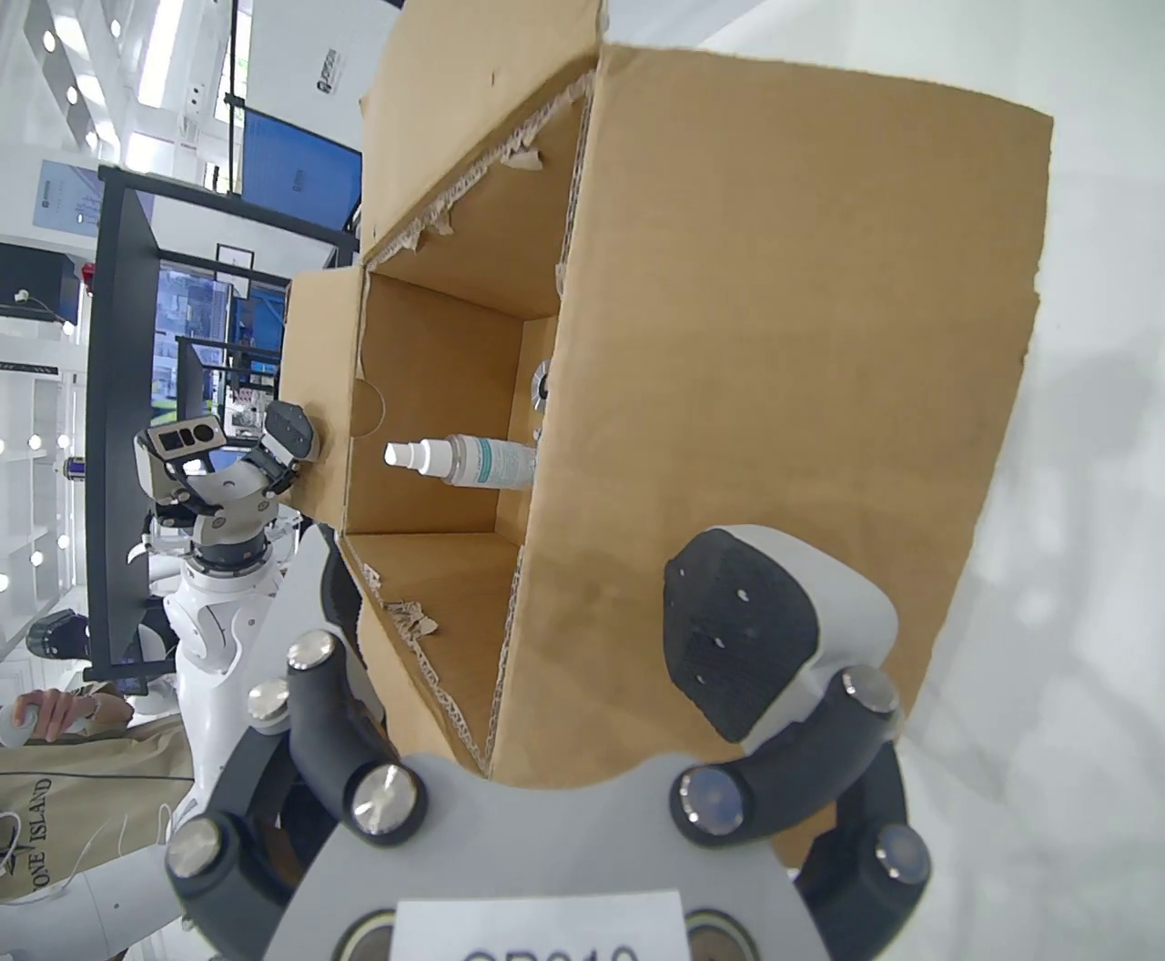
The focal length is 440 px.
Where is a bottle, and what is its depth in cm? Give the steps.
Pixel: (462, 461)
Opposite edges: (456, 485), (462, 434)
Size in the image = sqrt((462 - 456)**2 + (485 - 434)**2) = 51 px
Actual size ~ 3.9 cm
Depth = focal length * actual size / size in the image = 440 * 3.9 / 51 = 33.6 cm
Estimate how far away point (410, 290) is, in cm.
37.3
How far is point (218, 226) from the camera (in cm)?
306.0
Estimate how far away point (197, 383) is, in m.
1.567
